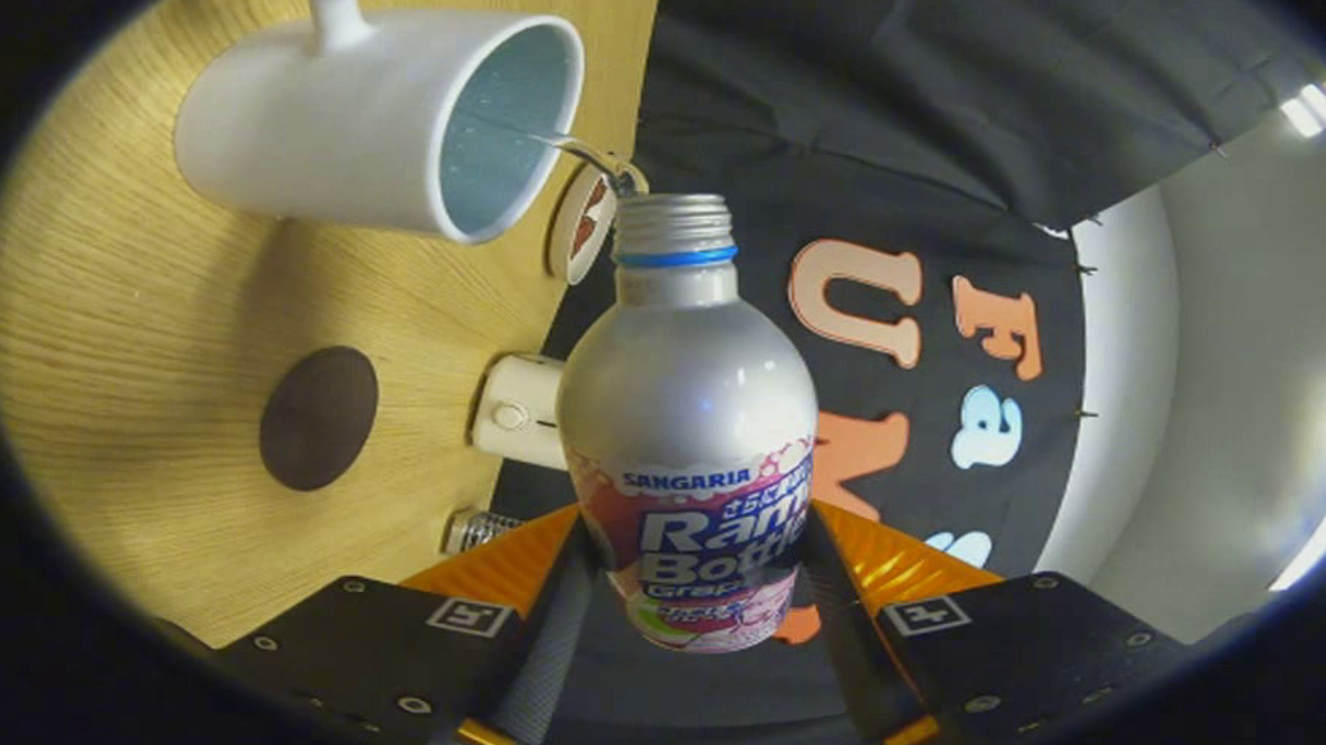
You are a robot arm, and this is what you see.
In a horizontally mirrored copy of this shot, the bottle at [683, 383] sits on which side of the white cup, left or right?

left

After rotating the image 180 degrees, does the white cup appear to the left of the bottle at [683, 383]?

no

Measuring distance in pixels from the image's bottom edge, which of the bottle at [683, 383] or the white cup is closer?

the bottle

